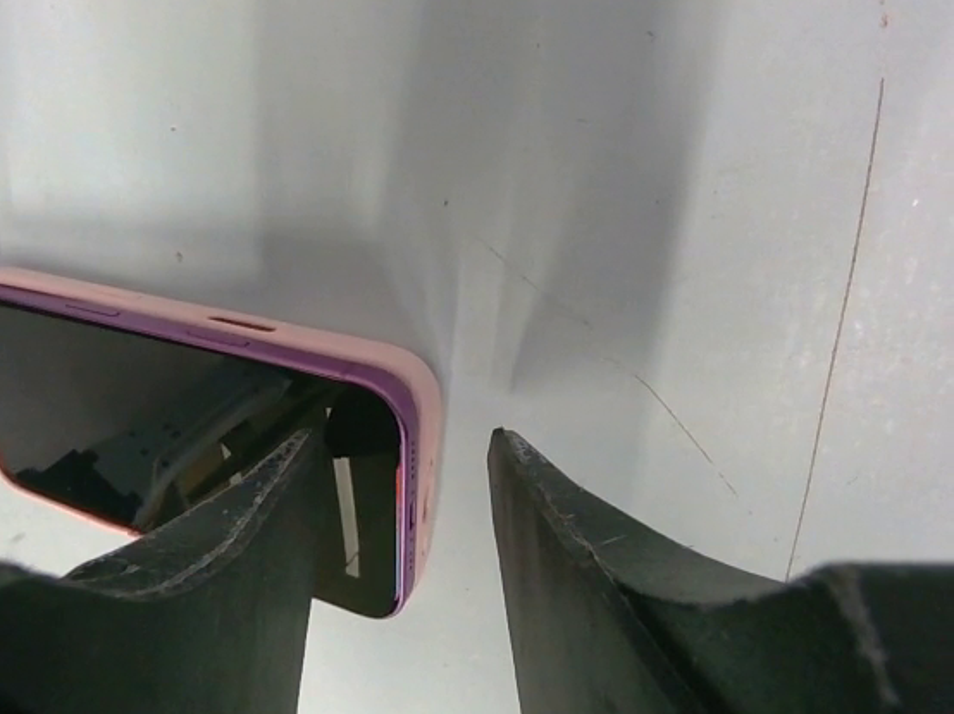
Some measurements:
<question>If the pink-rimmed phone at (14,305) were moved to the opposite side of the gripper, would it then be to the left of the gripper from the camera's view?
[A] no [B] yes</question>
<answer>A</answer>
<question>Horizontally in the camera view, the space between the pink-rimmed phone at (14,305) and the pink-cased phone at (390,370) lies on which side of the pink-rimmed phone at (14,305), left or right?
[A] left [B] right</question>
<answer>B</answer>
